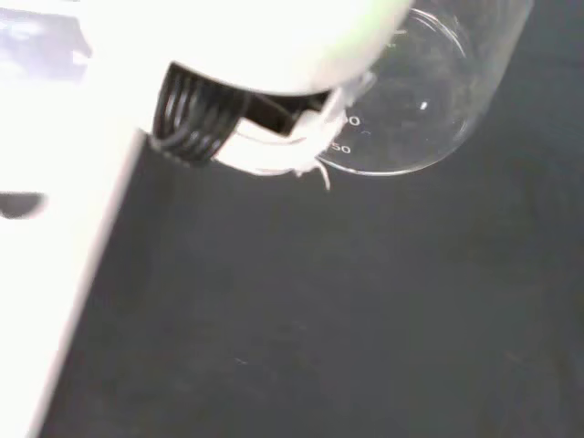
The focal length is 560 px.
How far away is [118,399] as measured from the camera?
0.227m

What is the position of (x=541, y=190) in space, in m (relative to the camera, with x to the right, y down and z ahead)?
(0.137, -0.016, 0.312)

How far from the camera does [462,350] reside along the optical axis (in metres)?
0.253

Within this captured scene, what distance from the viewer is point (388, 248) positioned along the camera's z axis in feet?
0.919

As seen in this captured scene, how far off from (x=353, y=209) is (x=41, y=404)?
6.62 inches

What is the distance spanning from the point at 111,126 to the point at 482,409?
23.1 cm

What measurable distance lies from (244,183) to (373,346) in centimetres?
10.8

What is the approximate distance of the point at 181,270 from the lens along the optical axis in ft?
0.861

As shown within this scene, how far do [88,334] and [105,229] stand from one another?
5.3 cm

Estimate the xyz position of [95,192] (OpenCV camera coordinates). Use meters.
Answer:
(-0.099, -0.014, 0.279)

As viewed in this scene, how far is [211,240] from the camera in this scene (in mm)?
274

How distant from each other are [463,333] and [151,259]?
14.9 centimetres

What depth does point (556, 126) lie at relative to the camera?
1.125 ft

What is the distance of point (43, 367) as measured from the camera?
0.229 m

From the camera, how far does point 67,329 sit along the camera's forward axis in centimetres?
24.0

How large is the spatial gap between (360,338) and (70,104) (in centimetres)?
20.2

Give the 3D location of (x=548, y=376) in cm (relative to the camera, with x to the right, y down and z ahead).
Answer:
(11.3, 7.0, 25.0)

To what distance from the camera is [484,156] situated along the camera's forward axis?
1.059 feet
